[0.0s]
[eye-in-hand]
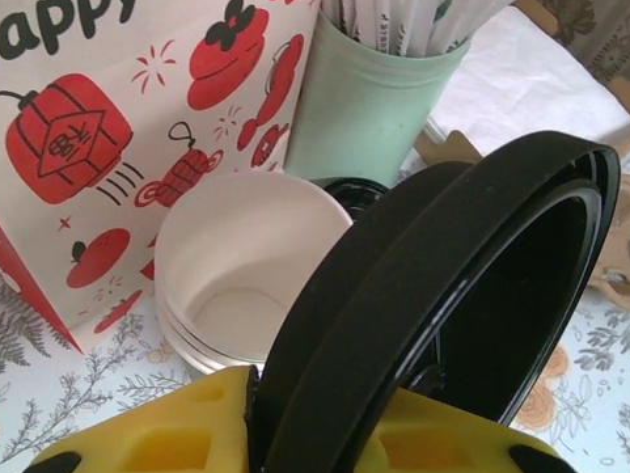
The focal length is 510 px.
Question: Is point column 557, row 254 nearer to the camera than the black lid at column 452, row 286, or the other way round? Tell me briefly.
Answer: the black lid at column 452, row 286

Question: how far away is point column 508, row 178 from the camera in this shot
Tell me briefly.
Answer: Around 6.9 cm.

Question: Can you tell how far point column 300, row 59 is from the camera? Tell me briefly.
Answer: About 31.4 cm.

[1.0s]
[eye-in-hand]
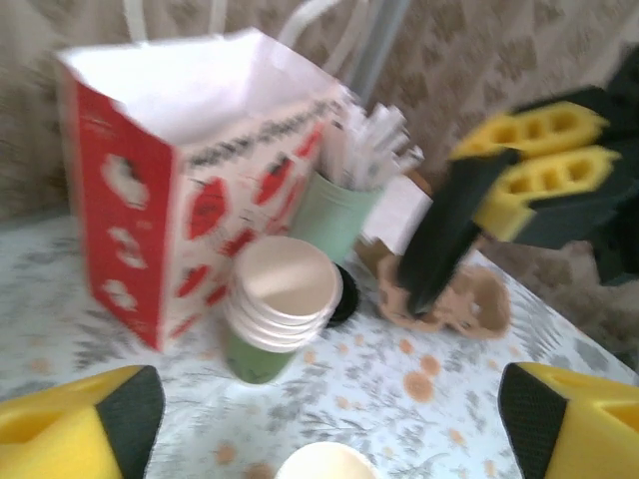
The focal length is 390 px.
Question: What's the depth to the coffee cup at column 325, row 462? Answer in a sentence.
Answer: The depth is 29.2 cm.

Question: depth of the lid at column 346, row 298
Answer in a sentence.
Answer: Its depth is about 50.8 cm.

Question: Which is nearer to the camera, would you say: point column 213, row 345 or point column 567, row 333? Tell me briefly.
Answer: Going with point column 213, row 345.

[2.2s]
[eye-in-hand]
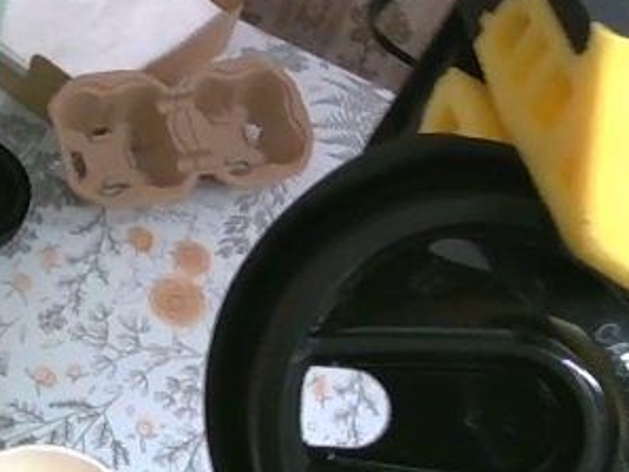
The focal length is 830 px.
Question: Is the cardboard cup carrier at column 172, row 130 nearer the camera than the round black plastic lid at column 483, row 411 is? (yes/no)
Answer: no

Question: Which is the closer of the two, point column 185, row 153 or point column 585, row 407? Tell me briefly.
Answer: Closer: point column 585, row 407

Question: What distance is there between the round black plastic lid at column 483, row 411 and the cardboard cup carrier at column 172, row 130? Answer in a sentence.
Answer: I get 49.6 cm.

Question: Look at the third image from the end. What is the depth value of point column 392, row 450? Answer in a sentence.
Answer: It's 7.2 cm away.

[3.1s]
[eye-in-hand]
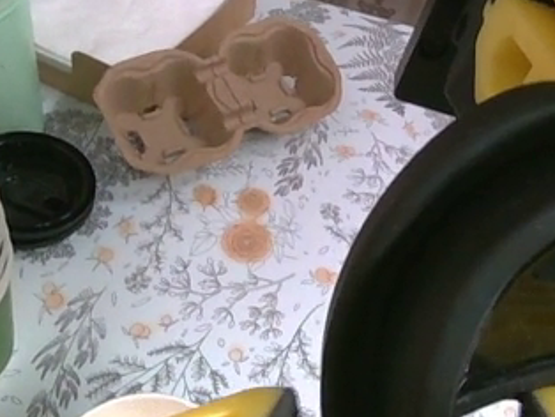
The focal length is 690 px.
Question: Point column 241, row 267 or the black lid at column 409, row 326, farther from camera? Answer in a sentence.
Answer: Point column 241, row 267 lies farther out.

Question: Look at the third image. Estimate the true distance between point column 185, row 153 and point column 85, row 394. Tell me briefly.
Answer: approx 19.1 cm

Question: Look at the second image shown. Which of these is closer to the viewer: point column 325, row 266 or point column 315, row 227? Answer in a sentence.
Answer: Point column 325, row 266 is nearer the lens.

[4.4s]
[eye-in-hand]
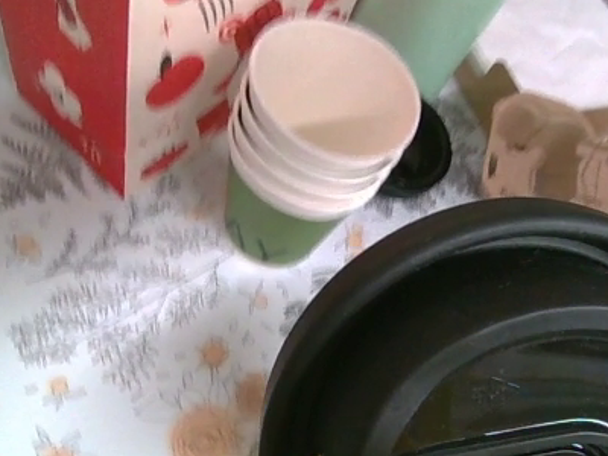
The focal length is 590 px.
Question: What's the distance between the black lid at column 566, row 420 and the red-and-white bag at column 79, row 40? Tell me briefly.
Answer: approx 30.2 cm

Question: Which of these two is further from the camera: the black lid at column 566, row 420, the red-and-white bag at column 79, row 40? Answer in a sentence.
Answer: The red-and-white bag is farther.

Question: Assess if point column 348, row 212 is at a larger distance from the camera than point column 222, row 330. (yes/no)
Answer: no

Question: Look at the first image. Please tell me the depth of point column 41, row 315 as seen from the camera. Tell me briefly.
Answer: Looks like 32.4 cm.

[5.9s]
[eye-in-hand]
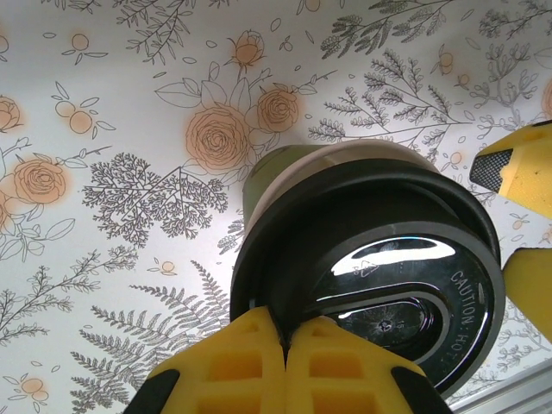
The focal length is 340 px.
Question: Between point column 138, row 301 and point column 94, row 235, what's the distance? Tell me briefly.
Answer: Somewhere around 5.4 cm.

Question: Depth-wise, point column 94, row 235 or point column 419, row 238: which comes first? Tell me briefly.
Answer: Going with point column 419, row 238.

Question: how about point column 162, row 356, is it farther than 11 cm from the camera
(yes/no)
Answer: yes

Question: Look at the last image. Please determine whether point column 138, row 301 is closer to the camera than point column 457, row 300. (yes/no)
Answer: no

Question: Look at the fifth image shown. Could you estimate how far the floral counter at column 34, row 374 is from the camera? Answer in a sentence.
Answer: It's 34.1 cm away.

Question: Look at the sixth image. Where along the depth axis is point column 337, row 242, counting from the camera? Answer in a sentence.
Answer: The camera is 8.0 cm from point column 337, row 242.

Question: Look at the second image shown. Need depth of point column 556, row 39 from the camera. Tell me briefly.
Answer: 60.2 cm or so.

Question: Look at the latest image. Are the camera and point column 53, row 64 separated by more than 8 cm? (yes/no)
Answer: yes

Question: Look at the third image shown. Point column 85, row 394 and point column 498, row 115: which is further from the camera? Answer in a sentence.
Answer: Point column 85, row 394, it's more distant.

